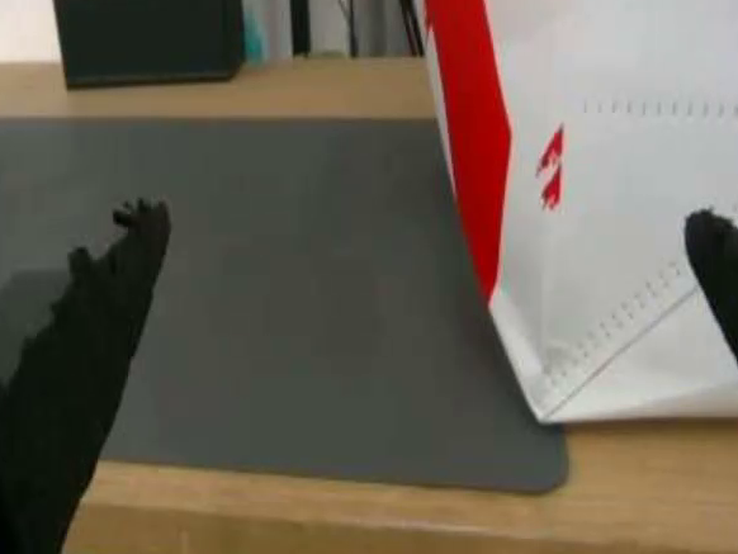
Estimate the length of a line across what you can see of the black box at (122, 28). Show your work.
Actual size ≈ 22.3 cm
Endpoints: (58, 32), (243, 21)
Apparent size = sqrt((243 - 58)^2 + (32 - 21)^2) = 185 px
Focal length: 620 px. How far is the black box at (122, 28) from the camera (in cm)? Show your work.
Depth = focal length * actual size / apparent size = 620 * 22.3 / 185 = 74.7 cm
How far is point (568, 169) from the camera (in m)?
0.249
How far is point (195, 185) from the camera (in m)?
0.524
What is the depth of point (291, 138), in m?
0.613
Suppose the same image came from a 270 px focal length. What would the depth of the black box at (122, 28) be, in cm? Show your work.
Depth = focal length * actual size / apparent size = 270 * 22.3 / 185 = 32.5 cm
